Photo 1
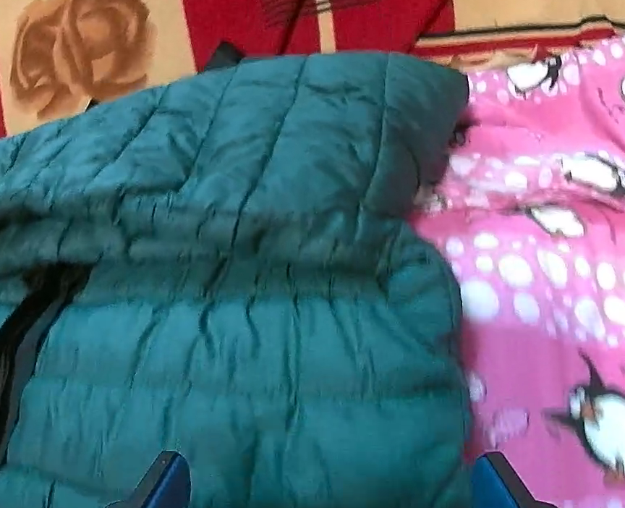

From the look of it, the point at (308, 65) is 27 centimetres from the camera.
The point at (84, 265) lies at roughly 23 centimetres from the camera.
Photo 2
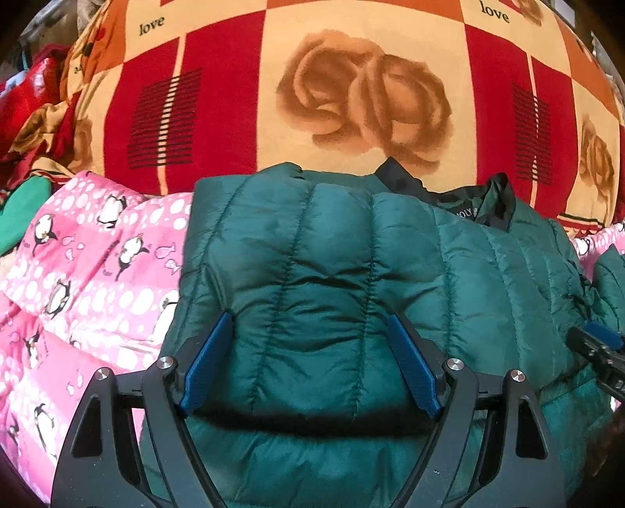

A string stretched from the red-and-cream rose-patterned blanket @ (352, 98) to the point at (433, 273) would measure 20 centimetres.
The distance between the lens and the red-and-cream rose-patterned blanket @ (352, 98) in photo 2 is 22 centimetres.
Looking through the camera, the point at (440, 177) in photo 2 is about 24 centimetres away.
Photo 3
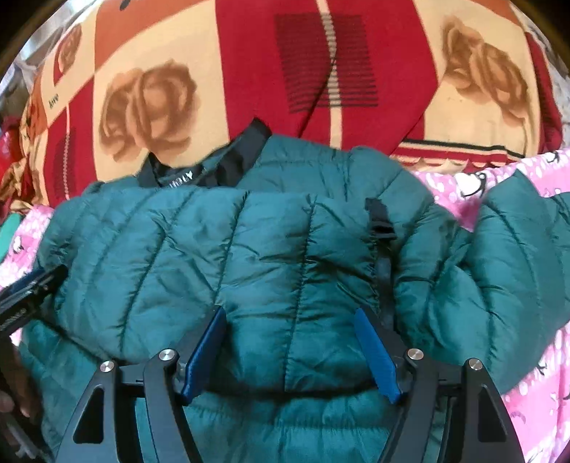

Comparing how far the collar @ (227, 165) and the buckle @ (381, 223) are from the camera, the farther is the collar.
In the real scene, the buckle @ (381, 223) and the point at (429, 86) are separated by 21 centimetres, point to point.
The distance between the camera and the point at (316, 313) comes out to 11 centimetres.
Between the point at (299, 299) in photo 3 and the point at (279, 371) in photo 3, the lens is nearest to the point at (279, 371) in photo 3.
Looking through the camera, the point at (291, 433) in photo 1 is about 14 centimetres away.
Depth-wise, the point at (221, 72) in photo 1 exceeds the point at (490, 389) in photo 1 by 14 centimetres.
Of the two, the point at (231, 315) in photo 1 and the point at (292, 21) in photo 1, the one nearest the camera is the point at (231, 315) in photo 1.
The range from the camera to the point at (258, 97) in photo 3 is 22 centimetres.
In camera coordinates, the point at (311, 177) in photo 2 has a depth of 22 centimetres.
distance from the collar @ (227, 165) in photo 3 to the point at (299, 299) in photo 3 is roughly 15 centimetres
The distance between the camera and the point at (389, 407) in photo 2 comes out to 9 centimetres.
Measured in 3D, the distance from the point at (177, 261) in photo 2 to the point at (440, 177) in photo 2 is 29 centimetres.
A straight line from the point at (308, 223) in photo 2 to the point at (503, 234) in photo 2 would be 17 centimetres long.
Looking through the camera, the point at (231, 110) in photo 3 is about 23 centimetres away.
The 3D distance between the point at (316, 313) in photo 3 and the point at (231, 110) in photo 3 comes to 23 centimetres.
